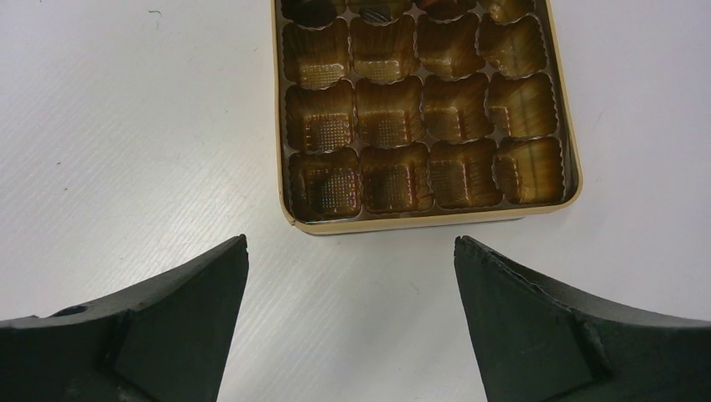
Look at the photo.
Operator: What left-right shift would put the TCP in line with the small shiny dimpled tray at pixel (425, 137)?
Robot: The arm's lateral step to align the jaws with the small shiny dimpled tray at pixel (425, 137) is 4.5 centimetres right.
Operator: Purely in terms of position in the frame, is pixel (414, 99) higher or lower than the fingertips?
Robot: Pixel (414, 99) is higher in the frame.
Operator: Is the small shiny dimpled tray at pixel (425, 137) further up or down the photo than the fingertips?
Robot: In the photo, the small shiny dimpled tray at pixel (425, 137) appears further up.
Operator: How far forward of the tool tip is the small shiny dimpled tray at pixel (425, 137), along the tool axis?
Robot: The axial distance from the jaws to the small shiny dimpled tray at pixel (425, 137) is 8.7 centimetres.
